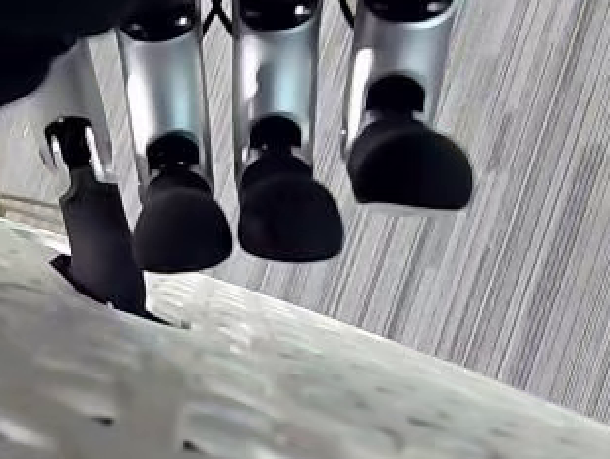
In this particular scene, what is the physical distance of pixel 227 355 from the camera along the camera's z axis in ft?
0.432

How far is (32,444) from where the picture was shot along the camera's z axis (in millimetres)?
57

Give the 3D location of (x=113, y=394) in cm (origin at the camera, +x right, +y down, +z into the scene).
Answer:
(-2.8, 2.5, 8.9)

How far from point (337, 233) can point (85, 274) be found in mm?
48

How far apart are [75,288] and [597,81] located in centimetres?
86.6

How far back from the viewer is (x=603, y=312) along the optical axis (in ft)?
2.629

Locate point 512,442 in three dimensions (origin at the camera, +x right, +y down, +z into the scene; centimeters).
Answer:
(4.0, 4.2, 13.6)

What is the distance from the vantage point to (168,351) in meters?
0.119

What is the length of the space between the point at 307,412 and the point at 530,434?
6.4 cm

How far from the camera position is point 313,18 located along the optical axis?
0.429 ft

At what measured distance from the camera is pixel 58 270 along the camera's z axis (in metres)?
0.122

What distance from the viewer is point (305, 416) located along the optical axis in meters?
0.110

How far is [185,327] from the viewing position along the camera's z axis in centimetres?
14.7

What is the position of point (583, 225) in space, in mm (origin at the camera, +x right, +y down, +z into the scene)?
(317, -4, 838)

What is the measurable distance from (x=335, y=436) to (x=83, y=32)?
0.078 metres

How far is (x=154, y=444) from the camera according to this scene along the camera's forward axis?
3.12 inches

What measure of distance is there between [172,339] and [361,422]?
0.040m

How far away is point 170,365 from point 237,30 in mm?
68
